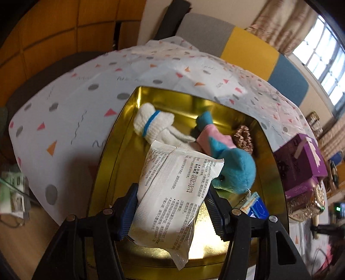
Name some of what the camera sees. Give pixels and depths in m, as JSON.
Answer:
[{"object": "white glove", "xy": [151, 124], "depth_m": 0.178}, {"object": "blue plush toy", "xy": [233, 168], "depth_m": 0.145}, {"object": "shiny gold tin", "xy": [120, 137], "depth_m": 0.191}, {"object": "white printed packet", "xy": [172, 194], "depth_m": 0.100}]

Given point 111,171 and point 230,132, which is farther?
point 230,132

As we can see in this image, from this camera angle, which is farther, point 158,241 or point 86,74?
point 86,74

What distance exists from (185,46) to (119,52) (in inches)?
19.37

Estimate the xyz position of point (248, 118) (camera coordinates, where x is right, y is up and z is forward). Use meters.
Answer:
(0.180, 0.075, 0.267)

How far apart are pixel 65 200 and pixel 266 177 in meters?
0.348

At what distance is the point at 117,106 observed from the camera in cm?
25.2

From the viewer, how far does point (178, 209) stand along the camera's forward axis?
94 millimetres

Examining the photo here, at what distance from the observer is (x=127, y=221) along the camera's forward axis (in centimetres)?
7.6

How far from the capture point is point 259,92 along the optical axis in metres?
0.605

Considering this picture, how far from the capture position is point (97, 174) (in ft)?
0.379

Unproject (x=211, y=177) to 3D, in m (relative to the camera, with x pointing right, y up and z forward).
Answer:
(0.034, -0.023, 0.109)

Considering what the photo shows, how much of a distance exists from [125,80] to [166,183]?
324mm

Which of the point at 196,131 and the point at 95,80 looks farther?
the point at 95,80

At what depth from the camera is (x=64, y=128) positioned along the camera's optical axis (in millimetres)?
191

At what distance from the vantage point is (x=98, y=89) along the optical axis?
0.899ft

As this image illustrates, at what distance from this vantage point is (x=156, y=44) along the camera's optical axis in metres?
0.640

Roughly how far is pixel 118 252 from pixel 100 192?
0.260ft
